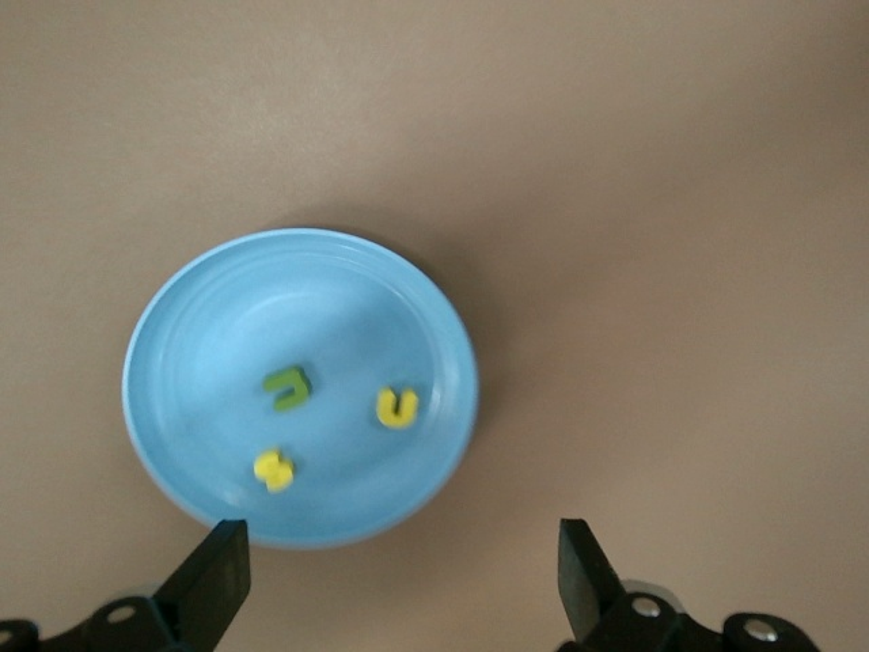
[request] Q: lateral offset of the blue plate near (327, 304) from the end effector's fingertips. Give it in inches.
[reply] 2.2 left
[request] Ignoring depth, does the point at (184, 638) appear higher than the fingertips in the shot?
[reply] no
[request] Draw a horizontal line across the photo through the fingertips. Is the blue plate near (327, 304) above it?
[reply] yes
